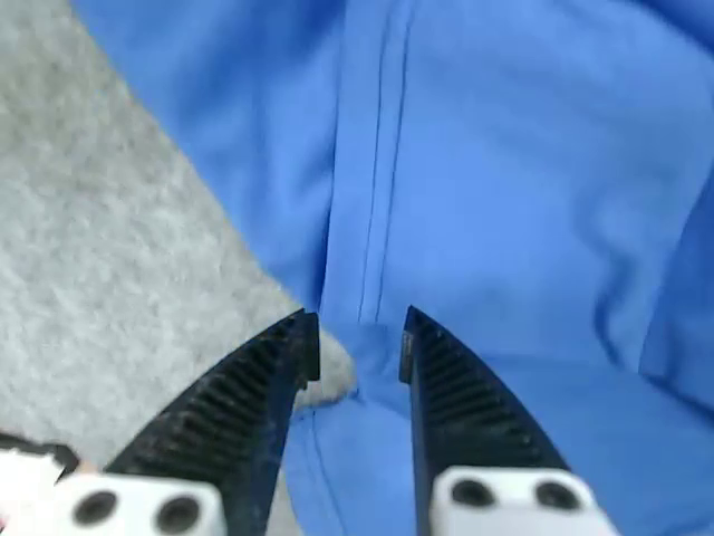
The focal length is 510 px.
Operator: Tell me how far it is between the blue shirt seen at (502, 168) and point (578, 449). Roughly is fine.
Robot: 11 cm
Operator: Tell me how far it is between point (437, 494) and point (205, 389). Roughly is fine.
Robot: 5 cm
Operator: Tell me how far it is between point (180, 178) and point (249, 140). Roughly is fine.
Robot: 3 cm
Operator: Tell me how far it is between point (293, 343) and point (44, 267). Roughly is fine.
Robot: 11 cm
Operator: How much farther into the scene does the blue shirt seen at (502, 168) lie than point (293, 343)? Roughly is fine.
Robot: 2 cm
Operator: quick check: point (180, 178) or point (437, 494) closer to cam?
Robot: point (437, 494)
